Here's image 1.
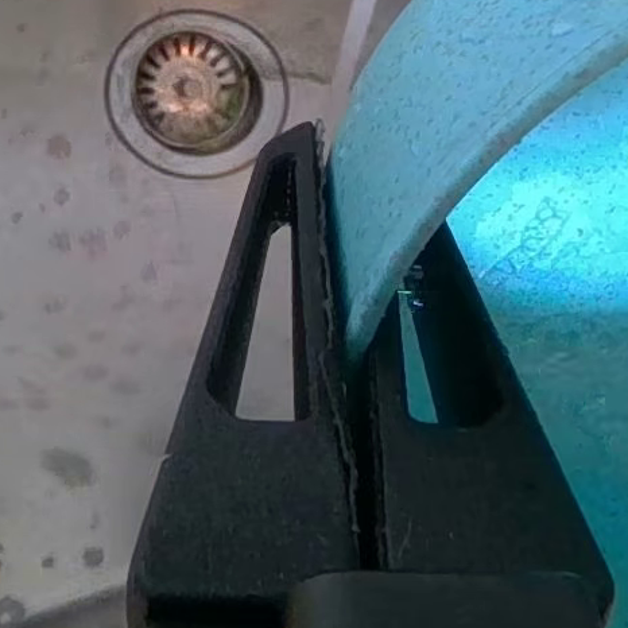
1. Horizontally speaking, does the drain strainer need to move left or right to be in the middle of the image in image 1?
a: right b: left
a: right
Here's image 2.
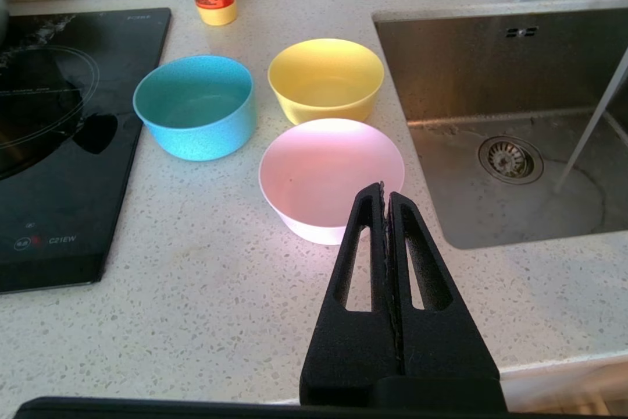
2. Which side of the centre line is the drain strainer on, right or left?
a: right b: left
a: right
